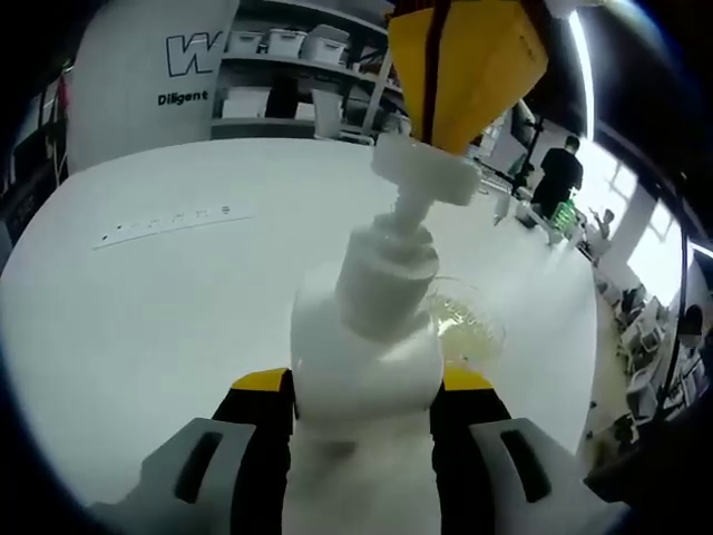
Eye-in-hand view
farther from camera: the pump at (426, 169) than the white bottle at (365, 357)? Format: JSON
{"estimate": false}
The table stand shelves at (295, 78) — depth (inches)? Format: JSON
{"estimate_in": 74}
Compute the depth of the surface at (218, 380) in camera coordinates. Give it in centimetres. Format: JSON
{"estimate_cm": 15}
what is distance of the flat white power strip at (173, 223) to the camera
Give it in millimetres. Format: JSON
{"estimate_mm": 274}
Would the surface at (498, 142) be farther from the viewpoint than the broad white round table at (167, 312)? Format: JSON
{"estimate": true}
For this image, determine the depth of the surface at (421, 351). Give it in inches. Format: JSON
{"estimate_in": 3}
